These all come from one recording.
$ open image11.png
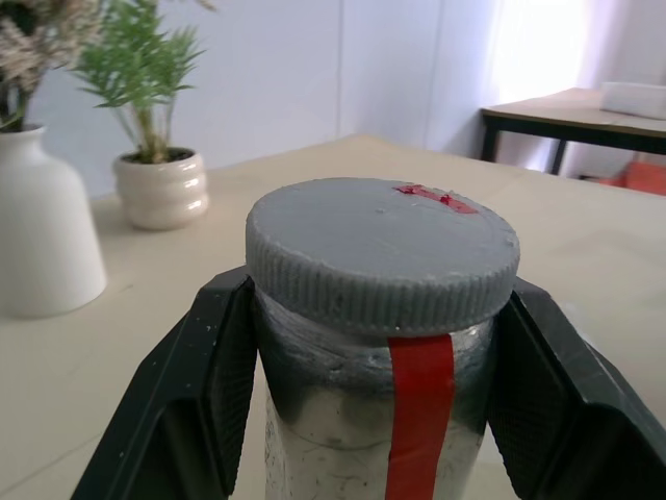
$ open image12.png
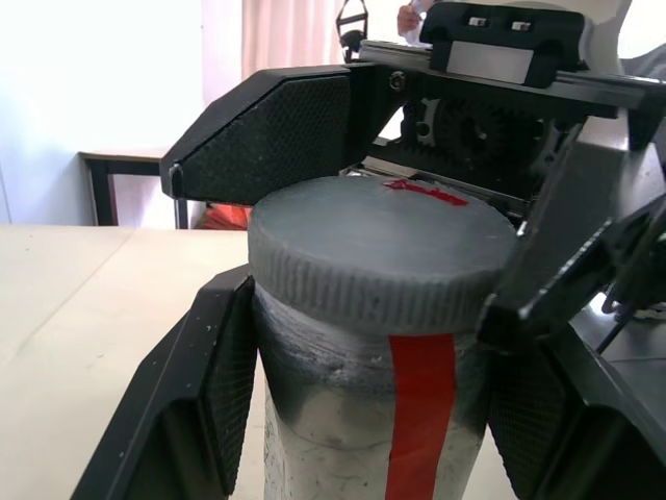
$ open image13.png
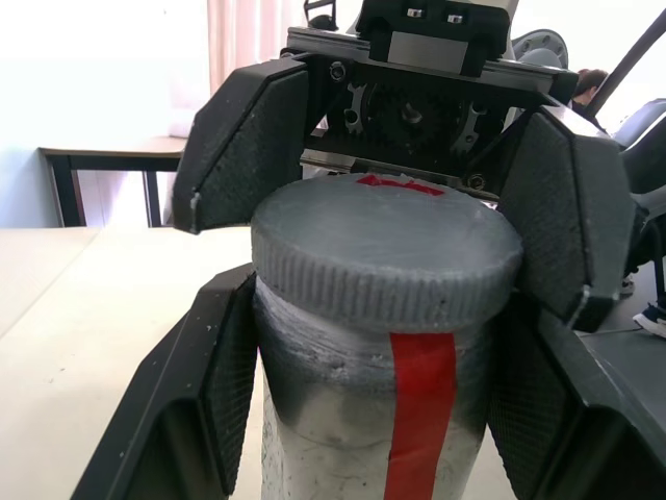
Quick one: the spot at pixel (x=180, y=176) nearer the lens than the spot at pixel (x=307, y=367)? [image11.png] No
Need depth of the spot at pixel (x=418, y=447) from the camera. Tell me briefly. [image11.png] I'd say 70 millimetres.
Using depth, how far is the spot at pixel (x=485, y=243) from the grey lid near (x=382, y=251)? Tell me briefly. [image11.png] I'd say 20 millimetres.
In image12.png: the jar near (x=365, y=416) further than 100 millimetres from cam No
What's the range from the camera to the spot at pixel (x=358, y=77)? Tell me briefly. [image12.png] Looks like 110 millimetres.
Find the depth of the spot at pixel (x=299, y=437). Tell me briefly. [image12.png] About 77 millimetres.
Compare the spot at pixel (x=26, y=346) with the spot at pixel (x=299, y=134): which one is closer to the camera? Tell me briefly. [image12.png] The spot at pixel (x=299, y=134) is in front.
